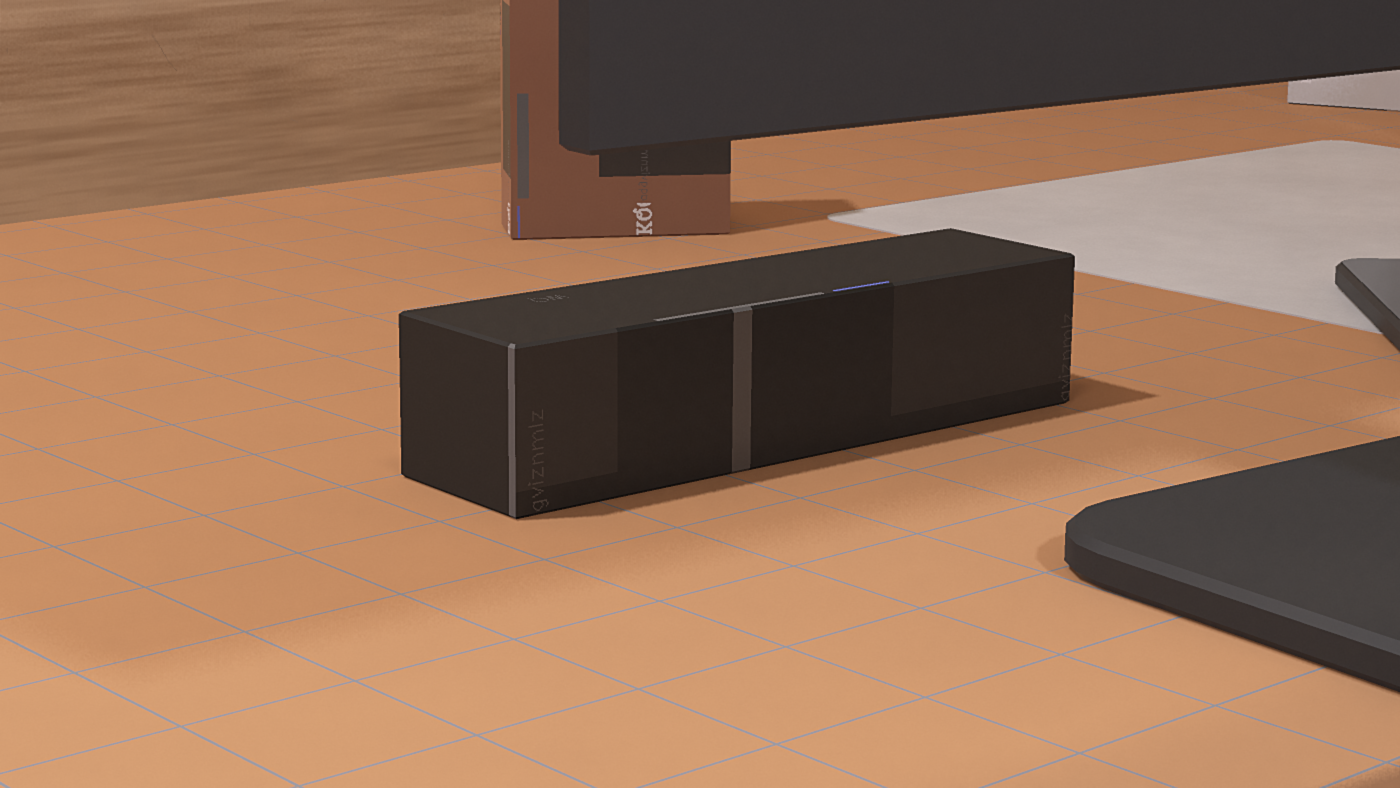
the box seen at (727, 366) vs the point at (970, 129) farther	the point at (970, 129)
distance the point at (112, 331) to the box seen at (727, 366)	9.3 in
camera depth of the point at (782, 351)	27.1 in
